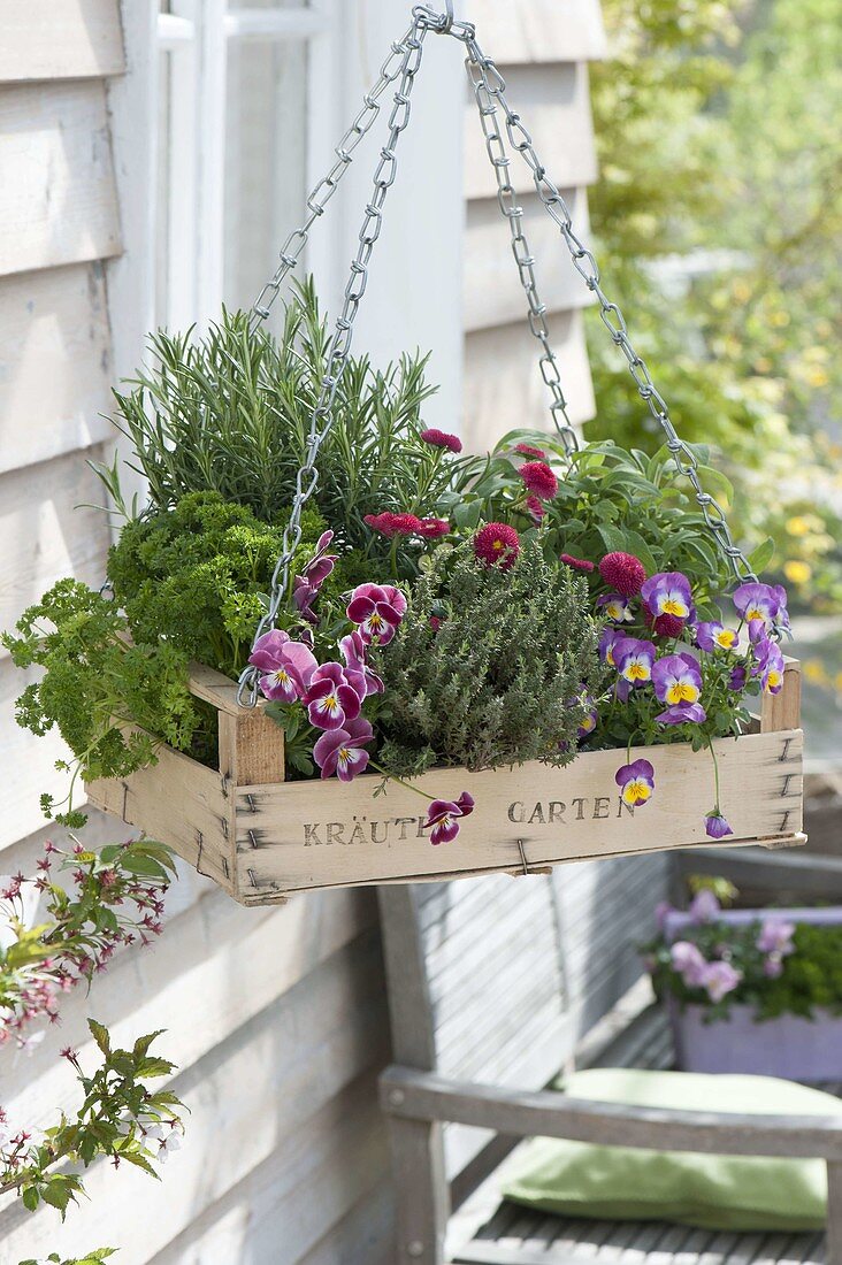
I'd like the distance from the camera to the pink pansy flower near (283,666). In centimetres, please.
Around 163.1 centimetres.
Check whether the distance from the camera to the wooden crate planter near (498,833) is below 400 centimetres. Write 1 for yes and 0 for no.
1
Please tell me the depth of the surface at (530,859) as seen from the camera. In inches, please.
Around 69.8 inches.
